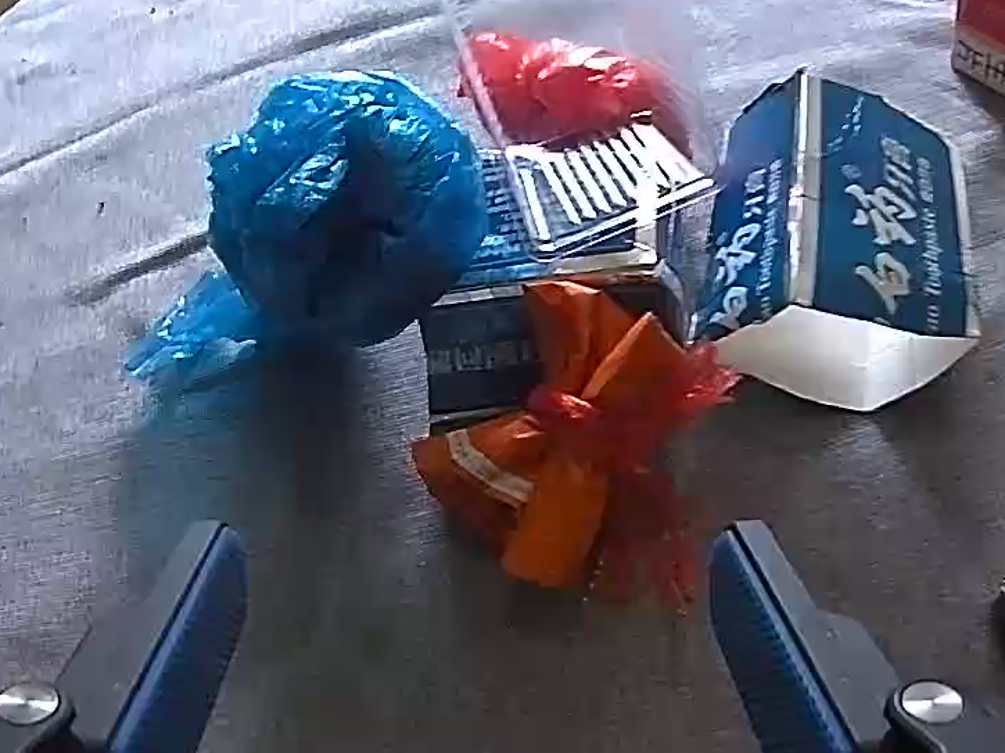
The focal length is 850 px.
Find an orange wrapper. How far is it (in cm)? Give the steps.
Location: (560, 487)
Opposite edges: (538, 584), (600, 292)
Size in pixels = sqrt((600 - 538)^2 + (584 - 292)^2) = 299 px
Real size: about 7.1 cm
Distance from the camera = focal length * real size / size in pixels = 850 * 7.1 / 299 = 20.2 cm
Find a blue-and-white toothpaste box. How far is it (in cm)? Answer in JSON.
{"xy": [837, 293], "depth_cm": 19.0}
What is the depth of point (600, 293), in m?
0.206
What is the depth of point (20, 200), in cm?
36.7
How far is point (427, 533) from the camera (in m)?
0.222
